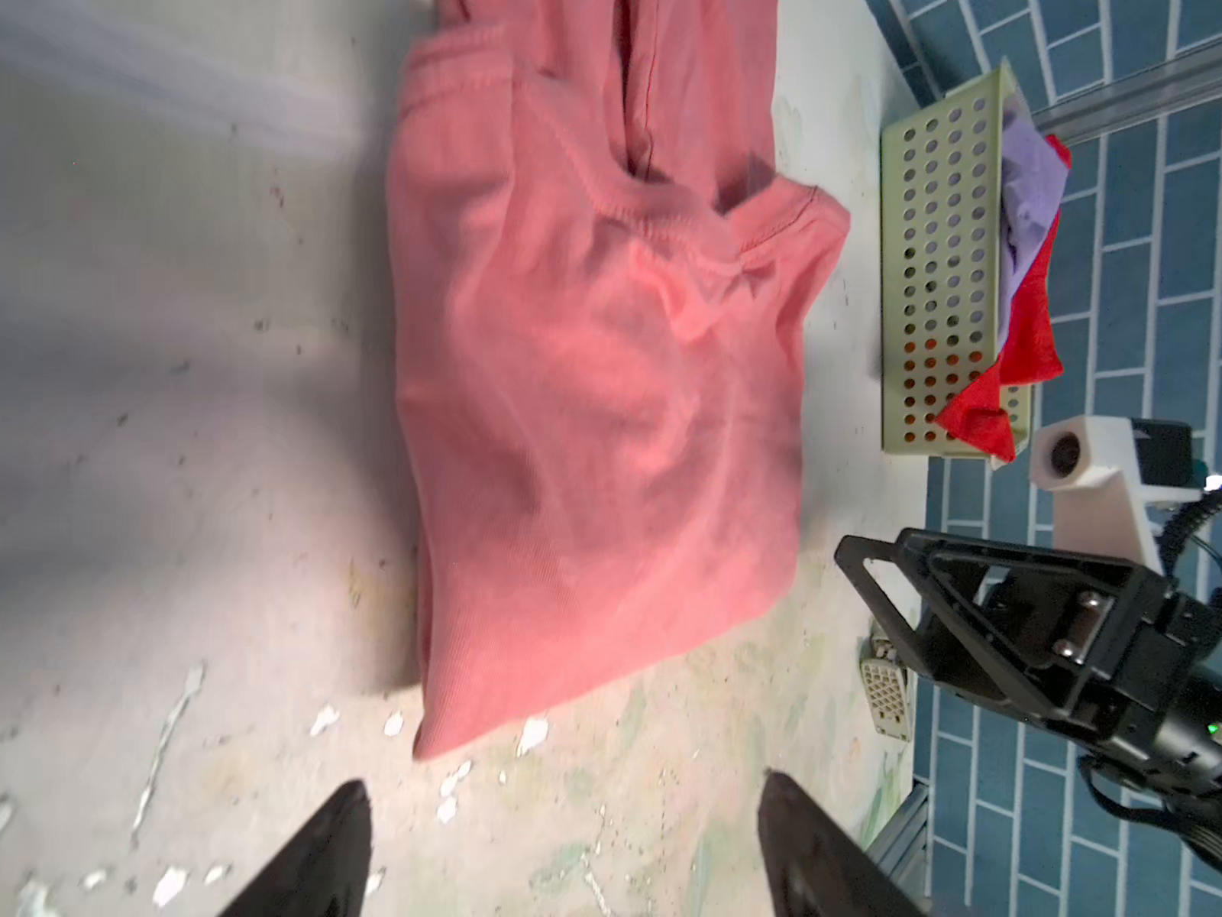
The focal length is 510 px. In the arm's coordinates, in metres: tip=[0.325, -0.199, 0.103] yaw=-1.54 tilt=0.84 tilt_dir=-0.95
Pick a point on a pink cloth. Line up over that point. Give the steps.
Pink cloth: pixel (613, 265)
Where the gripper would land: (354, 657)
Offset right in the image ≈ 0.075 m
Offset up in the image ≈ 0.122 m
Image right, in the arm's axes = (cos(yaw), sin(yaw)) = (cos(-1.54), sin(-1.54)) = (0.031, -1.000)
Image up, in the arm's axes = (-sin(yaw), cos(yaw)) = (1.000, 0.031)
Move = offset right × image right + offset up × image up = 0.075 × (0.031, -1.000) + 0.122 × (1.000, 0.031) = (0.124, -0.071) m
Target = tip + move = (0.325, -0.199) + (0.124, -0.071) = (0.449, -0.270) m
Distance to move = √(0.124² + (-0.071)²) = 0.143 m
Lined up before moving (within 0.02 m)? 0.143 ≥ 0.02, so no
